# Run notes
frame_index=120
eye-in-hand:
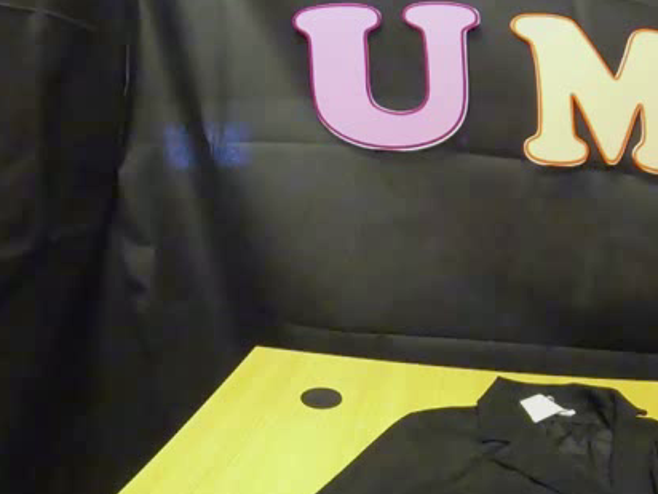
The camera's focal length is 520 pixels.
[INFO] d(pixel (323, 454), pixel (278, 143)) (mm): 591
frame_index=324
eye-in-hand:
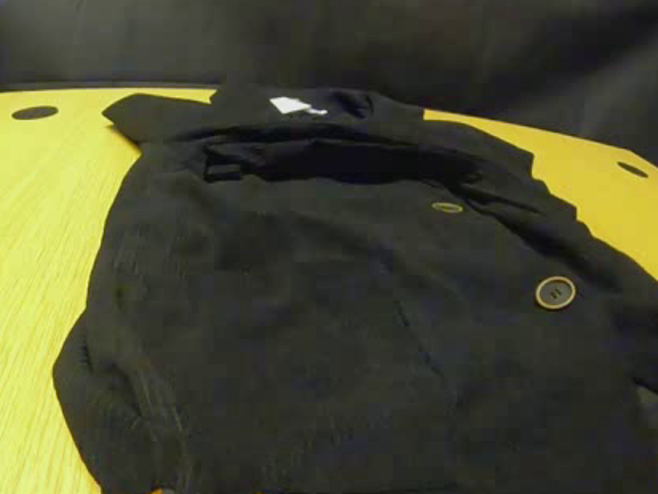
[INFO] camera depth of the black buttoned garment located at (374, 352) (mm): 198
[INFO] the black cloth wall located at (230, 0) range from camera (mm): 679
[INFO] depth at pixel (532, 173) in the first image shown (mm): 760
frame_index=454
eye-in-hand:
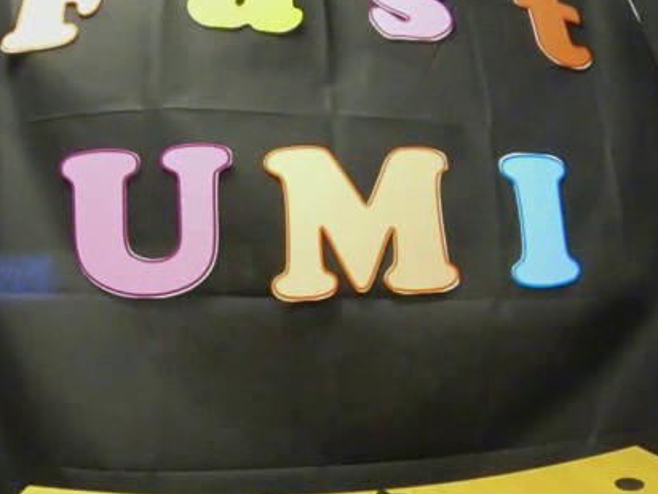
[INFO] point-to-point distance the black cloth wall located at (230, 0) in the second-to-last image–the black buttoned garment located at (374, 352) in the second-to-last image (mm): 692
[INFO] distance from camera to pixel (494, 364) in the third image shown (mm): 840
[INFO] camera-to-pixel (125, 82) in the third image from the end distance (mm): 834
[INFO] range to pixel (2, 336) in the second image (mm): 174
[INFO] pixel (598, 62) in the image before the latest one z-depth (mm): 812
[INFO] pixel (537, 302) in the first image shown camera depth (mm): 772
